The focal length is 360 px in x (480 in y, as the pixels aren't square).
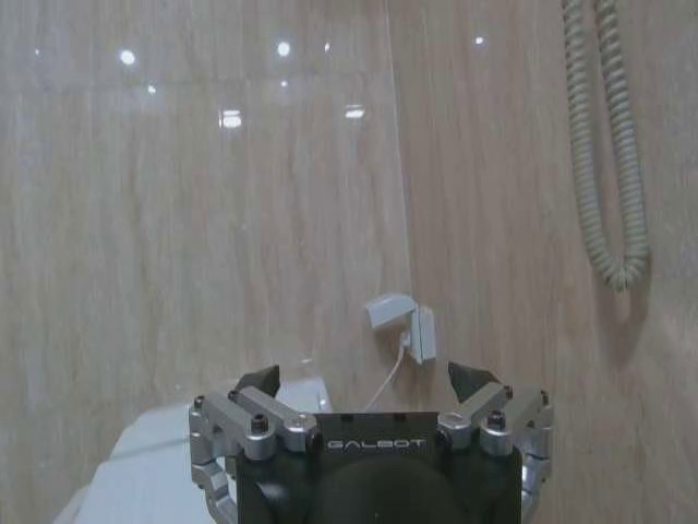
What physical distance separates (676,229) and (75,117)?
1071mm

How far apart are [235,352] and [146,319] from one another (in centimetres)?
21.0

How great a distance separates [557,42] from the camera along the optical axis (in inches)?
15.47

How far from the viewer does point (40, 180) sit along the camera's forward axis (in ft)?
2.599

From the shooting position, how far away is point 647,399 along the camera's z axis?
318 mm

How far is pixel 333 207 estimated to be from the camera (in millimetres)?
869

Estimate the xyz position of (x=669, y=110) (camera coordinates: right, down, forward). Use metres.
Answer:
(0.233, -0.088, 0.263)

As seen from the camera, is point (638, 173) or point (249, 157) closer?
point (638, 173)

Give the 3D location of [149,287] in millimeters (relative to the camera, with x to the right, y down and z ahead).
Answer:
(-480, 34, 819)

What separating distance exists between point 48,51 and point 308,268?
2.302 ft

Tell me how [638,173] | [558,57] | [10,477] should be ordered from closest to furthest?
1. [638,173]
2. [558,57]
3. [10,477]

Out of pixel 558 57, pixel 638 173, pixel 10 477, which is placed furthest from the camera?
pixel 10 477

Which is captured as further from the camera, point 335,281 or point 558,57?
point 335,281

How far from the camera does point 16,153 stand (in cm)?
78.8

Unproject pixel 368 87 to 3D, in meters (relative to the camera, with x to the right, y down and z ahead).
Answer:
(0.032, -0.342, 0.894)

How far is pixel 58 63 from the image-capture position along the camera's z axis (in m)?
0.807

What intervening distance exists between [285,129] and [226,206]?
201mm

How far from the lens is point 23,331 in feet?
2.542

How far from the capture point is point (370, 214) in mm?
877

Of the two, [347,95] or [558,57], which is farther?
[347,95]

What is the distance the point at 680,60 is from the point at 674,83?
0.039 feet

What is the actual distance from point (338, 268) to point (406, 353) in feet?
0.735

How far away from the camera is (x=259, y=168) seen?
0.857m
